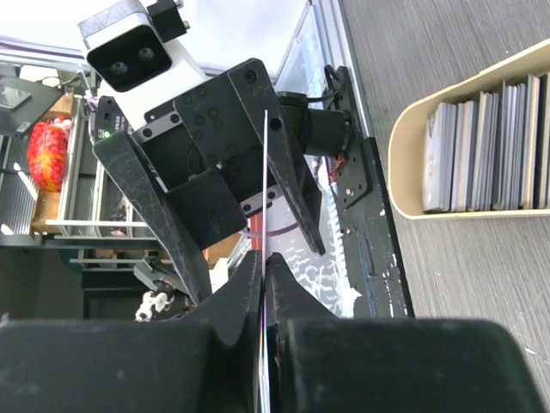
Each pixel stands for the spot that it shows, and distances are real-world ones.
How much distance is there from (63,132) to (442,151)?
14.585 ft

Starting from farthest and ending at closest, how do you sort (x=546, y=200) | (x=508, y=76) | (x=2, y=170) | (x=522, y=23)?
1. (x=2, y=170)
2. (x=522, y=23)
3. (x=508, y=76)
4. (x=546, y=200)

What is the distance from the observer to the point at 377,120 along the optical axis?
1.501 feet

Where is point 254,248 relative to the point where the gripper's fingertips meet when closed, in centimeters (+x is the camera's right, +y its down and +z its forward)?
(-4.2, 7.7, 71.4)

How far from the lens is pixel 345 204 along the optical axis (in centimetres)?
50.8

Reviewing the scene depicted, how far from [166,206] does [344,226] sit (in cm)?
33.6

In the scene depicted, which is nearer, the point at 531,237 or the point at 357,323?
the point at 357,323

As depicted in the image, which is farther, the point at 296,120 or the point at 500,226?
the point at 296,120

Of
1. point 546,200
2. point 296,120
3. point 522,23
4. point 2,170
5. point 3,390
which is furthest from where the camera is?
point 2,170

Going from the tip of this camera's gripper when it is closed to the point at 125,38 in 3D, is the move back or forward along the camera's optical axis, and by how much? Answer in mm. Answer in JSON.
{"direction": "forward", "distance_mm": 54}

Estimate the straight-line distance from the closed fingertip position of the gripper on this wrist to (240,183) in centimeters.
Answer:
11.9

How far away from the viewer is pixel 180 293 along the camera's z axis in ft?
3.563

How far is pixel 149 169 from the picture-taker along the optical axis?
0.231 m

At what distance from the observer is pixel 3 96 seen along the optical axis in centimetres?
75.1

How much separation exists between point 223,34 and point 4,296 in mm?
4151

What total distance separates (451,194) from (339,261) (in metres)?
0.245

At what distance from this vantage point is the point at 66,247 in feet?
12.822

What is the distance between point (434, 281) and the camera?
0.355 m

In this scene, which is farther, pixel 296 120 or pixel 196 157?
pixel 296 120

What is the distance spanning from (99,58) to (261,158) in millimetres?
114

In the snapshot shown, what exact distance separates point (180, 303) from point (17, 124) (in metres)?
0.619

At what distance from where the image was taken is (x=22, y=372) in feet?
0.100

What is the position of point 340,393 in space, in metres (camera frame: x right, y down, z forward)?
(0.005, 0.015, 0.030)

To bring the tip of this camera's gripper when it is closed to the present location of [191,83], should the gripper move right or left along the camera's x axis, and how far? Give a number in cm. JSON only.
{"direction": "left", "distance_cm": 4.9}

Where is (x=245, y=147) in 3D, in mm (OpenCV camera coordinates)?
(-20, -39, 247)

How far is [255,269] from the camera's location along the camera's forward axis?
4.61 inches

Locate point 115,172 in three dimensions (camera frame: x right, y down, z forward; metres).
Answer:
(-0.094, -0.020, 0.218)
